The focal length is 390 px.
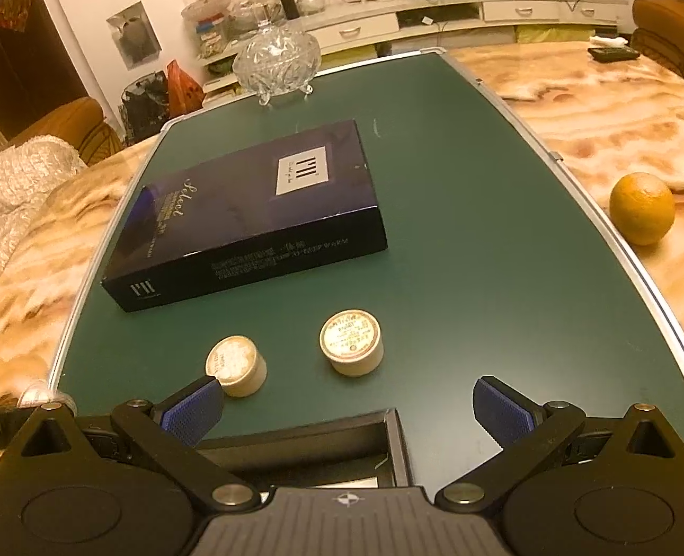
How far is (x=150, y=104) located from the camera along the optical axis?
5.870 ft

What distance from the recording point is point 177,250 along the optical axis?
325mm

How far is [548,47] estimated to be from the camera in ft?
2.068

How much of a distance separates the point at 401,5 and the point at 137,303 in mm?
1863

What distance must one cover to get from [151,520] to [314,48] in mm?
667

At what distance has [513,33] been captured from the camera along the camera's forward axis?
64.70 inches

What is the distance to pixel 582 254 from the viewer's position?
27.9 cm

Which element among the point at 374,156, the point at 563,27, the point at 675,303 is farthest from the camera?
the point at 563,27

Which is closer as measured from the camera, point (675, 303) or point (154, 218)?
point (675, 303)

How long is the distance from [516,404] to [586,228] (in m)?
0.270

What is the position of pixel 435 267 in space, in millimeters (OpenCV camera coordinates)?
(74, -9, 309)

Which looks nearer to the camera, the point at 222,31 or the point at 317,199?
the point at 317,199

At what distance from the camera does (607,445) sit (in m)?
0.062

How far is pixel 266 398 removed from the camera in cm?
26.7

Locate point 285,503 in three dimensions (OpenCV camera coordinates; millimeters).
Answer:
(-9, 35, 54)

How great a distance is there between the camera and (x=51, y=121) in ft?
3.693

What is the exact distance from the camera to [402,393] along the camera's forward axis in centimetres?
24.7

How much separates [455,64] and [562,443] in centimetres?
66.5

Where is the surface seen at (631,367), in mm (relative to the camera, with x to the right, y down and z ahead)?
(195, 59, 209)

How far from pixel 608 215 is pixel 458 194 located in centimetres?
14.8

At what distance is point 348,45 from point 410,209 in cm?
164.5

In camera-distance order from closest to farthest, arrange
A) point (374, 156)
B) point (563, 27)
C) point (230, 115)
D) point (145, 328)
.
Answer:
point (145, 328) < point (374, 156) < point (230, 115) < point (563, 27)
